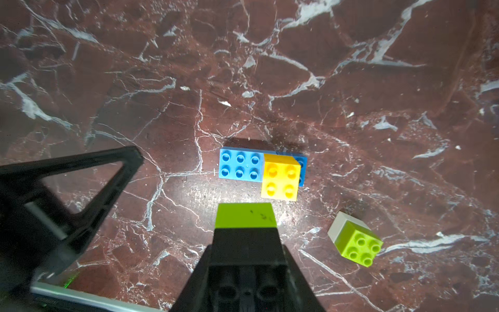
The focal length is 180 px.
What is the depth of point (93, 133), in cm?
22.1
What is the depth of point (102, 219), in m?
0.129
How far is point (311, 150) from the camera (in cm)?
20.7
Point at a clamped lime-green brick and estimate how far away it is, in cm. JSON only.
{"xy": [245, 216], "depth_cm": 9.5}
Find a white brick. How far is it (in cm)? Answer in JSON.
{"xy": [336, 228], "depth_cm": 21.1}
